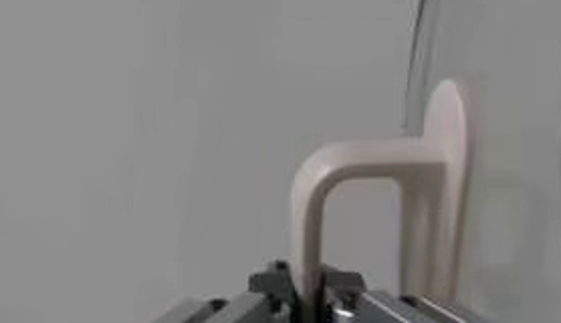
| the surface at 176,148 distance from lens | 0.57 meters |
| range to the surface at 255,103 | 0.56 meters |
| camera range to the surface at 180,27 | 0.55 meters |
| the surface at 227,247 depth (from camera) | 0.59 meters |
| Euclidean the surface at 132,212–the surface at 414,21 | 0.29 meters |
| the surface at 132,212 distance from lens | 0.59 meters |
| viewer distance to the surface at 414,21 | 0.54 meters |
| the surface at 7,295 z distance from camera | 0.61 meters |
